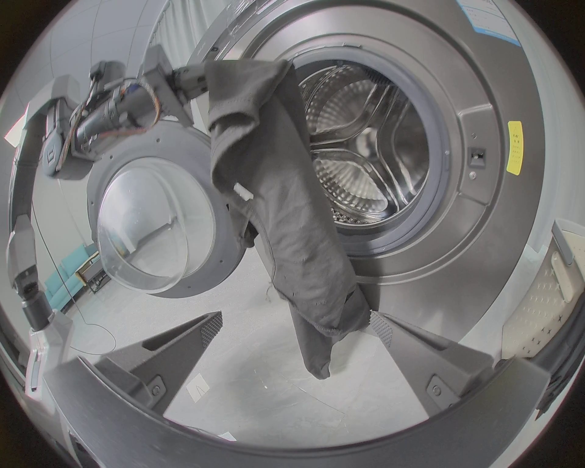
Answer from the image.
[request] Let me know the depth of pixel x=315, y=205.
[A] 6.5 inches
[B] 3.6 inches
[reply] A
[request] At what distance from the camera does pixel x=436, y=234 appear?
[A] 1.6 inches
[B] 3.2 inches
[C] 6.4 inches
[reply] C
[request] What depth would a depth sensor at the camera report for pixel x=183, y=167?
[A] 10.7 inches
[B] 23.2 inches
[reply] A
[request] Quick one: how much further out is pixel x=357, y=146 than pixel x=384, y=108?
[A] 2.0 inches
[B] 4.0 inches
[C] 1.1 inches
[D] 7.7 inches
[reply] B
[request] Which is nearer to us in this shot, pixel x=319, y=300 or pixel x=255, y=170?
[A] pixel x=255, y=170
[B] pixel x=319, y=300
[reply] A
